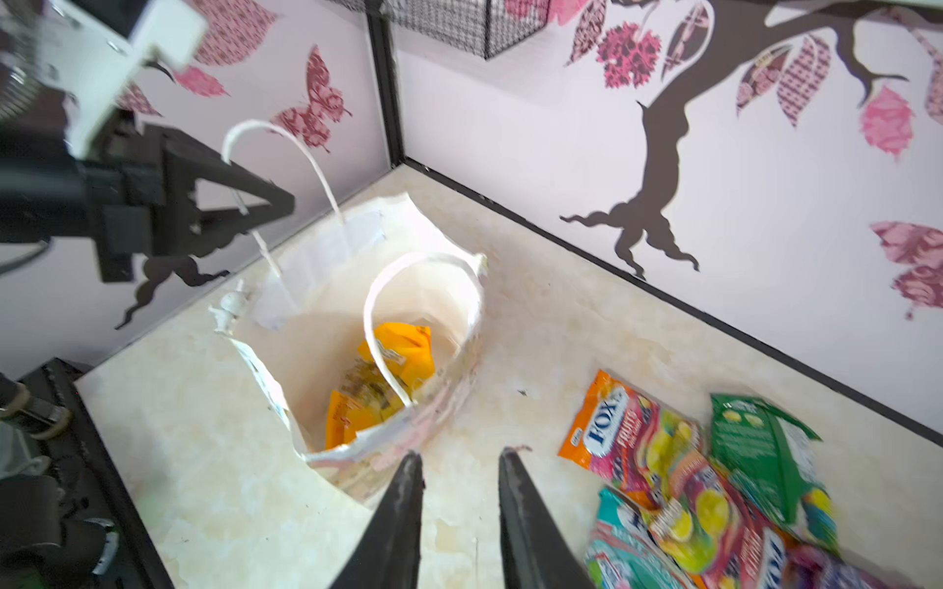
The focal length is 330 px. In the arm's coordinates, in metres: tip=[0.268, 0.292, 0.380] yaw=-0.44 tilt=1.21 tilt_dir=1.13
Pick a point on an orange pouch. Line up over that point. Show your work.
Orange pouch: at (626, 438)
Where the gripper would land: (462, 572)
Offset right in the picture ≈ 0.208 m
Offset up in the picture ≈ 0.121 m
Picture right, in the arm's axes = (cos(yaw), sin(yaw)) = (cos(-0.44), sin(-0.44)) = (0.905, -0.426)
Picture up, in the arm's axes = (-sin(yaw), cos(yaw)) = (0.426, 0.905)
Move = offset right × picture right + offset up × picture up = 0.208 × (0.905, -0.426) + 0.121 × (0.426, 0.905) = (0.240, 0.021) m
Target = tip + move = (0.268, 0.292) + (0.240, 0.021) = (0.508, 0.313) m
Length of the move = √(0.240² + 0.021²) = 0.241 m
Already lined up (within 0.02 m)? 0.241 ≥ 0.02, so no
